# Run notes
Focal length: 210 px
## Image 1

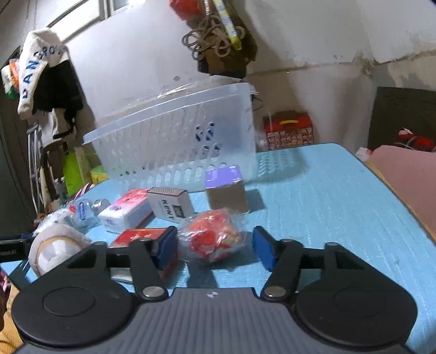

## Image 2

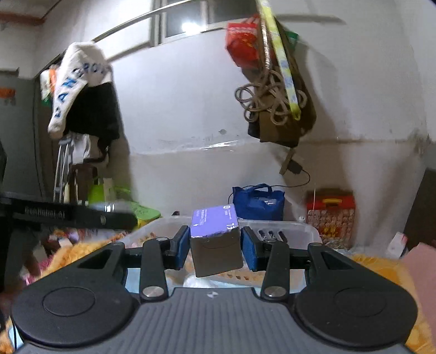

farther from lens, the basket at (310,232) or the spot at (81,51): The spot at (81,51).
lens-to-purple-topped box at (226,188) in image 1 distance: 0.195 metres.
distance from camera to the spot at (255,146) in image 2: 1.018 metres.
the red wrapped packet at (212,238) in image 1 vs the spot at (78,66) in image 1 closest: The red wrapped packet at (212,238) in image 1.
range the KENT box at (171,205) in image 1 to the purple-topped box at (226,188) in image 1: 0.062 metres.
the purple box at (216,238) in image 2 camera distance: 0.126 metres.
